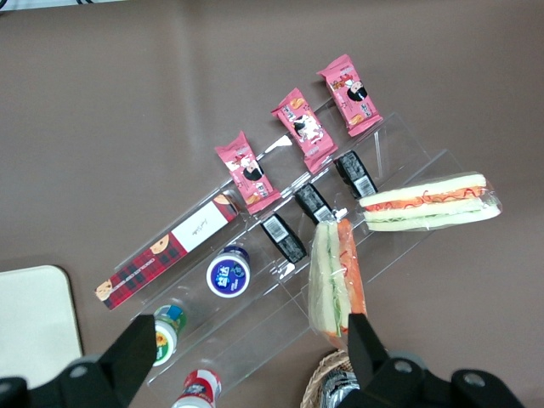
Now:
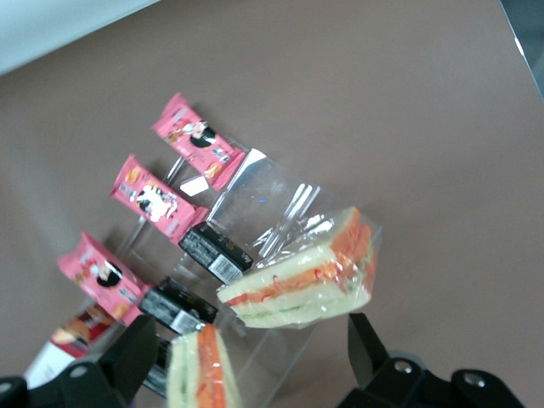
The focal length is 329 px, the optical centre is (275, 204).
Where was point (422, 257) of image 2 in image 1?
[471, 241]
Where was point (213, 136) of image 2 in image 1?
[365, 95]
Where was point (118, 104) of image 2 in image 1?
[286, 46]
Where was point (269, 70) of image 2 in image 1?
[408, 62]
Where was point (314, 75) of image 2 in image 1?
[441, 77]
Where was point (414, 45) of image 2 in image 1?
[522, 80]
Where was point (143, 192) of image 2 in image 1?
[301, 118]
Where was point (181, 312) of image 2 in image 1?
[324, 206]
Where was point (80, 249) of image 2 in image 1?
[236, 143]
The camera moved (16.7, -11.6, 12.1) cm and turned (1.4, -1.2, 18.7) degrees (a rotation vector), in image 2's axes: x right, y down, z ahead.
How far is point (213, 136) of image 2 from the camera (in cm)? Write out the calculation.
Match in image 1: (365, 95)
Lens distortion: small
With the camera's turn undone = (365, 95) rotated by (-1.4, 1.2, -18.7) degrees = (333, 79)
Shift in x = 333 - 213 = 120 px
Pixels from centre = 333 - 275 = 58 px
Depth = (focal length * move right - pixels from centre * move ahead) / shift = (329 * 16.7 - 58 * 12.1) / 120 = (5494.3 - 701.8) / 120 = 4792.5 / 120 = 39.9 cm
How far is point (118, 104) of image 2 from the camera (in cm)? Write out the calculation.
Match in image 1: (286, 46)
Lens distortion: small
With the camera's turn undone = (286, 46) rotated by (-1.4, 1.2, -18.7) degrees = (243, 59)
Shift in x = 243 - 118 = 125 px
Pixels from centre = 243 - 275 = -32 px
Depth = (focal length * move right - pixels from centre * move ahead) / shift = (329 * 16.7 - (-32) * 12.1) / 125 = (5494.3 - (-387.2)) / 125 = 5881.5 / 125 = 47.1 cm
